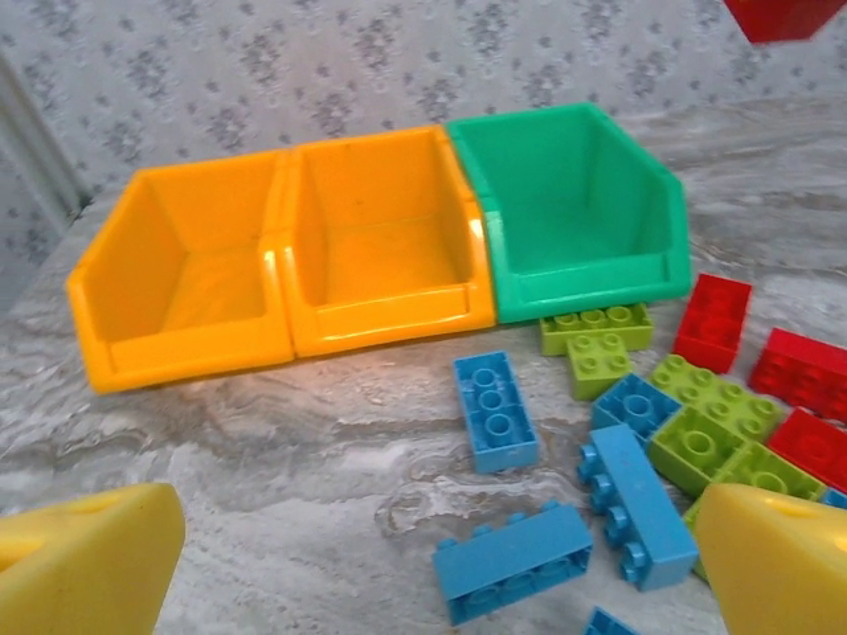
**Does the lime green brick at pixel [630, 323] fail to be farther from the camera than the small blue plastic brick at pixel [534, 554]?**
no

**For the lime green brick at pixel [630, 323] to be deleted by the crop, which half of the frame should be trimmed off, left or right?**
right

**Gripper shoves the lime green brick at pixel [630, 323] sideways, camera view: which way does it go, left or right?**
right

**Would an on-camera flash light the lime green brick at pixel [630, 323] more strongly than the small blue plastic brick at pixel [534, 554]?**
no

